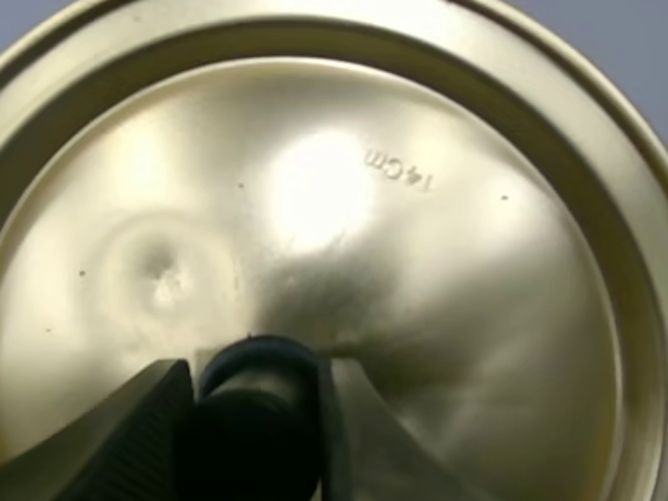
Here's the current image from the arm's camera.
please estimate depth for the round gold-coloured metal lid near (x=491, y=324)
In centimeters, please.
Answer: approx. 14.6 cm
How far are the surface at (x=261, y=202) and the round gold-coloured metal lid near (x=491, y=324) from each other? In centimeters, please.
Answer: approx. 5.6 cm
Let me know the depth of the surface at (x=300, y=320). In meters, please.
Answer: approx. 0.147 m
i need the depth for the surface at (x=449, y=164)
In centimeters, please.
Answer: approx. 14.7 cm
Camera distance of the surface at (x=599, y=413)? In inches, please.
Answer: approx. 5.7 in
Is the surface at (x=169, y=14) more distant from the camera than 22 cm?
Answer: no
